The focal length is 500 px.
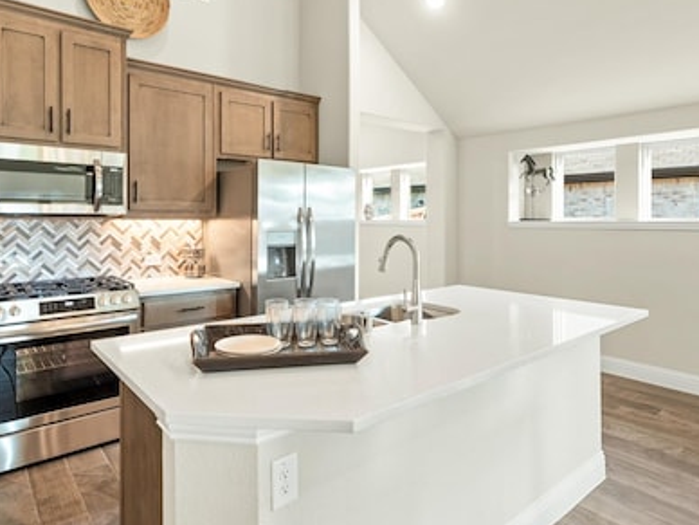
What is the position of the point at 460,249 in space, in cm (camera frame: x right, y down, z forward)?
(115, -15, 530)

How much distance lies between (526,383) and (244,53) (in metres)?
3.23

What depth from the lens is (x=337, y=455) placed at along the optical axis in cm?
146

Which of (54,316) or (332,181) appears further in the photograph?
(332,181)

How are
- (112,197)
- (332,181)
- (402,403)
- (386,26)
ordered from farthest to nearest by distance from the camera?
(386,26) > (332,181) > (112,197) > (402,403)

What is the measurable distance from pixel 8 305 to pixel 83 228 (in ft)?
3.06

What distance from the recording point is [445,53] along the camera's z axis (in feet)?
13.6

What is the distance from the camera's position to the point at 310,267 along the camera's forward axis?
11.2ft

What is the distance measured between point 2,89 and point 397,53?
3.13m

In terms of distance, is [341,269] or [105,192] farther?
[341,269]

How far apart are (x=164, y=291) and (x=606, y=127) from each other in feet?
12.0

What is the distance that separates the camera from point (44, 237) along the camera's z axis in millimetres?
3140

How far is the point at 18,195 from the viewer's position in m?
2.63

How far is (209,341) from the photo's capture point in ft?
5.29

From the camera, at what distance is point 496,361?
155 cm

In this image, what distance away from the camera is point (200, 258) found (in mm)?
3783

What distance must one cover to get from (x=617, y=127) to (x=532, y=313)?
2584mm

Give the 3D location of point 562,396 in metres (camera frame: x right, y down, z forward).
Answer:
(0.96, 0.59, 2.36)

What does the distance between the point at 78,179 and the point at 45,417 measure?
1.31 meters

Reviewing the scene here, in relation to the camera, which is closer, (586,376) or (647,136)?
(586,376)

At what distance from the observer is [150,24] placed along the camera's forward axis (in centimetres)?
335

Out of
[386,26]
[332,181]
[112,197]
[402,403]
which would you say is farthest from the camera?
[386,26]

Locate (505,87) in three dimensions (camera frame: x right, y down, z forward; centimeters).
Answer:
(133, -151, 420)
